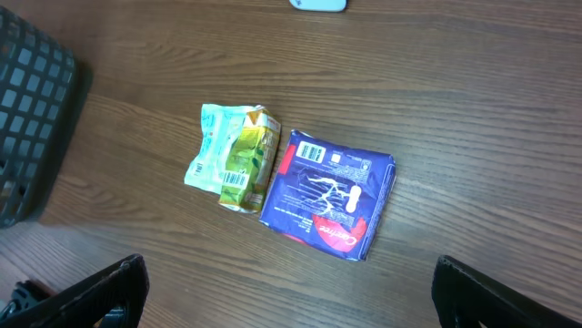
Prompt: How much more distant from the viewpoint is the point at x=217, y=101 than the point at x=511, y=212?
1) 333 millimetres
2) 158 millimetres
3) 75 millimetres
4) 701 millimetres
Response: 2) 158 millimetres

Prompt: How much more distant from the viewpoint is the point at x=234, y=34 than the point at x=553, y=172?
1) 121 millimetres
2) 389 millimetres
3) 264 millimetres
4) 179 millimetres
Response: 4) 179 millimetres

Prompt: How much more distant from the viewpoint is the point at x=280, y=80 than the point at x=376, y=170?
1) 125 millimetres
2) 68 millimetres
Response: 1) 125 millimetres

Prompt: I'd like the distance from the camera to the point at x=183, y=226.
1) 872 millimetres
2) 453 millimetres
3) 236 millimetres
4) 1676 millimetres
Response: 2) 453 millimetres

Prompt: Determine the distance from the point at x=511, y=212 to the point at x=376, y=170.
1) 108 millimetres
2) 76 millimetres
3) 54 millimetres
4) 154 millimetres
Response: 4) 154 millimetres

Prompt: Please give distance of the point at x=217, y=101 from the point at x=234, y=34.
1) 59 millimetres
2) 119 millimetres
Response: 2) 119 millimetres

